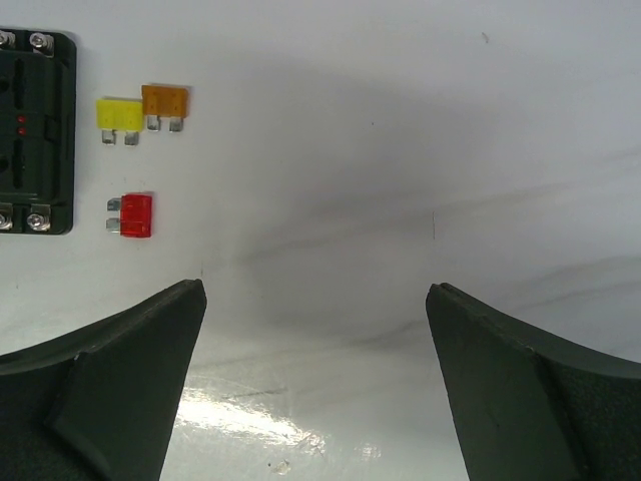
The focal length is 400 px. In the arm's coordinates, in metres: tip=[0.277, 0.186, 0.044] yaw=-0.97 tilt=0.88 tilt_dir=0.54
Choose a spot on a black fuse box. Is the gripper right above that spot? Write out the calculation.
Black fuse box: pixel (36, 59)
Going straight down, the gripper lands at: (306, 281)
Error right in the image ≈ -0.106 m
Error up in the image ≈ 0.088 m
Image right, in the arm's axes = (cos(yaw), sin(yaw)) = (cos(-0.97), sin(-0.97)) = (0.565, -0.825)
Image up, in the arm's axes = (-sin(yaw), cos(yaw)) = (0.825, 0.565)
Move = error right × image right + error up × image up = -0.106 × (0.565, -0.825) + 0.088 × (0.825, 0.565) = (0.013, 0.137) m
New position = tip + move = (0.277, 0.186) + (0.013, 0.137) = (0.290, 0.323) m
Length of the move = √(0.013² + 0.137²) = 0.138 m
Lined up (within 0.02 m)? 0.138 ≥ 0.02, so no
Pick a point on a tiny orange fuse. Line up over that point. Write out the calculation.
Tiny orange fuse: pixel (161, 100)
Going straight down, the gripper lands at: (306, 281)
Error right in the image ≈ -0.064 m
Error up in the image ≈ 0.080 m
Image right, in the arm's axes = (cos(yaw), sin(yaw)) = (cos(-0.97), sin(-0.97)) = (0.565, -0.825)
Image up, in the arm's axes = (-sin(yaw), cos(yaw)) = (0.825, 0.565)
Move = error right × image right + error up × image up = -0.064 × (0.565, -0.825) + 0.080 × (0.825, 0.565) = (0.030, 0.098) m
New position = tip + move = (0.277, 0.186) + (0.030, 0.098) = (0.307, 0.284) m
Length of the move = √(0.030² + 0.098²) = 0.102 m
Lined up before moving (within 0.02 m)? 0.102 ≥ 0.02, so no
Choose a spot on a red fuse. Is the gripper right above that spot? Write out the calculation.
Red fuse: pixel (134, 205)
Going straight down, the gripper lands at: (306, 281)
Error right in the image ≈ -0.076 m
Error up in the image ≈ 0.034 m
Image right, in the arm's axes = (cos(yaw), sin(yaw)) = (cos(-0.97), sin(-0.97)) = (0.565, -0.825)
Image up, in the arm's axes = (-sin(yaw), cos(yaw)) = (0.825, 0.565)
Move = error right × image right + error up × image up = -0.076 × (0.565, -0.825) + 0.034 × (0.825, 0.565) = (-0.015, 0.082) m
New position = tip + move = (0.277, 0.186) + (-0.015, 0.082) = (0.262, 0.268) m
Length of the move = √((-0.015)² + 0.082²) = 0.083 m
Lined up (within 0.02 m)? 0.083 ≥ 0.02, so no
